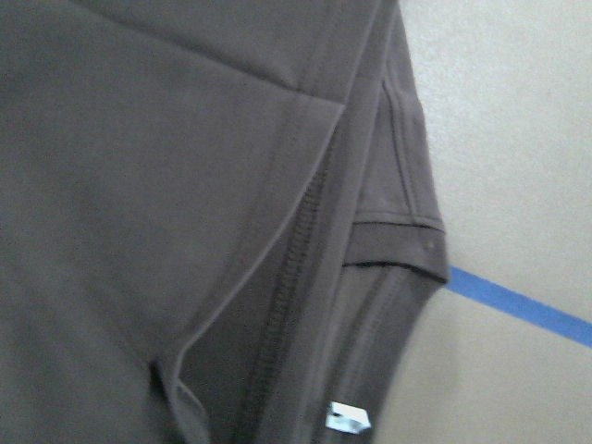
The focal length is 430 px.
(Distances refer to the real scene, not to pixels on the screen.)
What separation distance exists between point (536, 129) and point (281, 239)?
12.8 cm

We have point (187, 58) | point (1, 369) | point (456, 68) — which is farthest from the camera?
point (456, 68)

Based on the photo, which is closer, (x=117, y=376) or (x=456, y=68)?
(x=117, y=376)

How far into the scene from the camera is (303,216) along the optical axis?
16.7 centimetres

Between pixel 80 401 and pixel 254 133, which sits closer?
pixel 80 401

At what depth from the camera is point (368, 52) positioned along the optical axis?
18.3 cm

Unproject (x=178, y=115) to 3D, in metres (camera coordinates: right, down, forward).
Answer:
(-0.046, -0.041, 0.165)

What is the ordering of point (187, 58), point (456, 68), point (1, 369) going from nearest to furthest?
point (1, 369) → point (187, 58) → point (456, 68)

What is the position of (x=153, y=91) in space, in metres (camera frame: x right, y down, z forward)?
(-0.056, -0.050, 0.165)

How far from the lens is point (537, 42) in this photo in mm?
202

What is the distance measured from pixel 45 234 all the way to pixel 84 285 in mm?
23

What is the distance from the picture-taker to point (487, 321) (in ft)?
0.574

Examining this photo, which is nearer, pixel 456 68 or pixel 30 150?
pixel 30 150

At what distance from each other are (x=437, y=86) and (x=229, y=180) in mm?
101

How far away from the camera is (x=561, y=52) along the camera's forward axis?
8.01 inches

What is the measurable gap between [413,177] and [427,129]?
23 millimetres

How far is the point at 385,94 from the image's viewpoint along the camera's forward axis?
0.593 ft

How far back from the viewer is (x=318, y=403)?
6.16 inches

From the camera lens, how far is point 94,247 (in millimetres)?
152

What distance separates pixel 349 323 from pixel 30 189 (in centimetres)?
12.5

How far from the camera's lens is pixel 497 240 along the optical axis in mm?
181

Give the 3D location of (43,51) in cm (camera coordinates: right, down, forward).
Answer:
(-9.5, -6.4, 16.0)

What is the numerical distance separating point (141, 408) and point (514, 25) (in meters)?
0.227
